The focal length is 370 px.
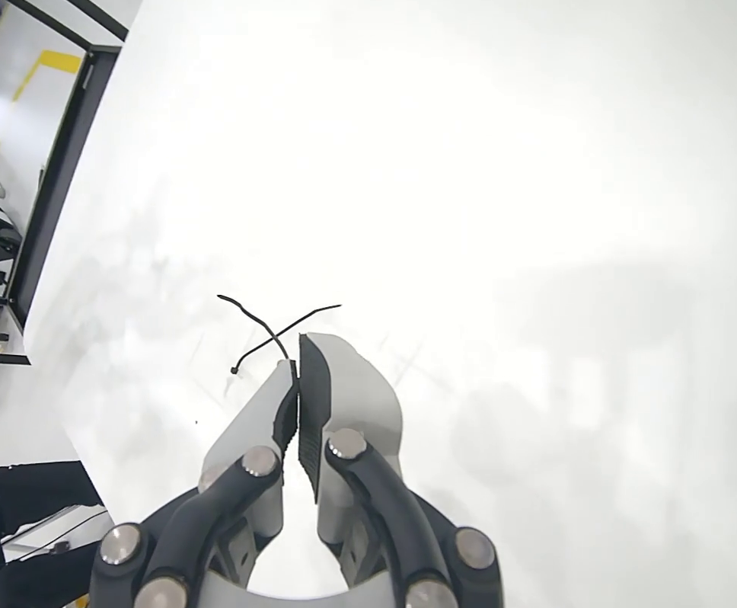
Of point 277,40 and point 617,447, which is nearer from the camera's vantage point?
point 617,447

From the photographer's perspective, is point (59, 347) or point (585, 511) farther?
point (59, 347)

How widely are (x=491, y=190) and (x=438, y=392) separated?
0.11 meters

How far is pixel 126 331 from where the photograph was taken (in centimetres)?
32.5

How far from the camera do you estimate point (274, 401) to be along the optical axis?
0.10 meters

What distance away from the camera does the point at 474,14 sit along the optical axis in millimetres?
239

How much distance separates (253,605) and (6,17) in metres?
4.71

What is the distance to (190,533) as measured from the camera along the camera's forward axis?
59 mm

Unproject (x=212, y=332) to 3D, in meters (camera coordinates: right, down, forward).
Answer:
(-0.125, 0.026, 0.275)

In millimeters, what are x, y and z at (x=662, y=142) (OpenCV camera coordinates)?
(132, -72, 186)

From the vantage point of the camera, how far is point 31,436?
146.1 centimetres

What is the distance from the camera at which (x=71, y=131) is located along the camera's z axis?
98.8 cm

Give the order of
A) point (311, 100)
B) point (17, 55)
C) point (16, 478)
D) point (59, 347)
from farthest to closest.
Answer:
point (17, 55) → point (16, 478) → point (59, 347) → point (311, 100)

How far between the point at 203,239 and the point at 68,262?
0.25 metres

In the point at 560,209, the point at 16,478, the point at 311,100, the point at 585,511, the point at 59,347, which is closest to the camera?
the point at 585,511

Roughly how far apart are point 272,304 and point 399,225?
0.10m

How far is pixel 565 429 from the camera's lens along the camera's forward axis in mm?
176

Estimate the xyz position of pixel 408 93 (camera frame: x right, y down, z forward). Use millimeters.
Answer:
(24, -130, 247)

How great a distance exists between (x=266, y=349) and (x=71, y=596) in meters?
0.96

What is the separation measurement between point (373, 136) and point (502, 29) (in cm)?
9.2

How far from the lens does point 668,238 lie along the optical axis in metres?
0.18

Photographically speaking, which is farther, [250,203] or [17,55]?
[17,55]

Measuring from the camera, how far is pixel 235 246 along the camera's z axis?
0.928 feet
